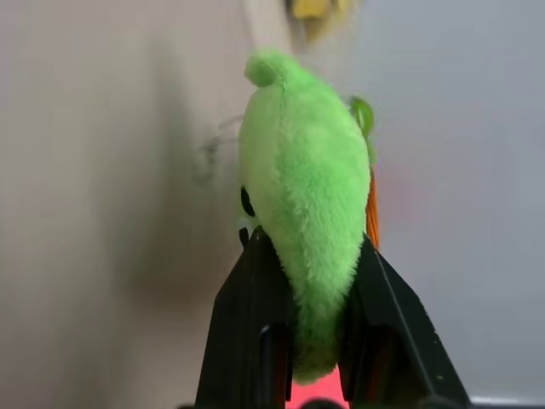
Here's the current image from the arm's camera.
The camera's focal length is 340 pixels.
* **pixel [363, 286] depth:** 0.062 m.
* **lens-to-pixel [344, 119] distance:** 0.076 m.
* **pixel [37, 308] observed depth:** 0.077 m.
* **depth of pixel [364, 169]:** 0.072 m.
